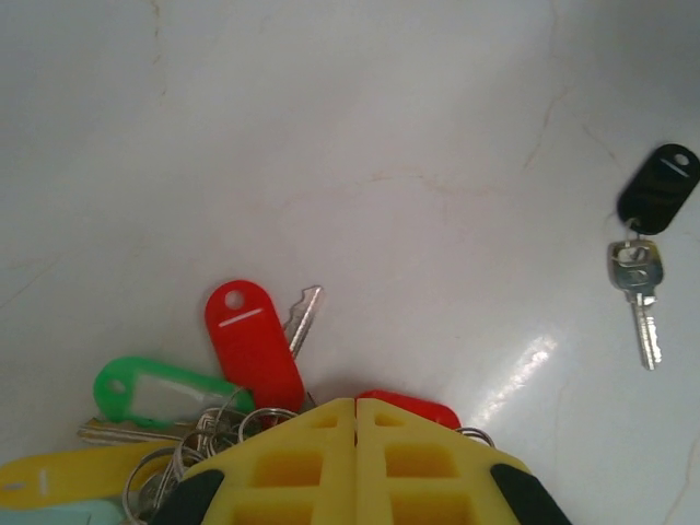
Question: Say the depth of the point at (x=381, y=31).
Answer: 167 millimeters

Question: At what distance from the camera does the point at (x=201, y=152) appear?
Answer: 146 millimeters

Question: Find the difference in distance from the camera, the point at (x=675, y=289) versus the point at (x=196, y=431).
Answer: 58 millimeters

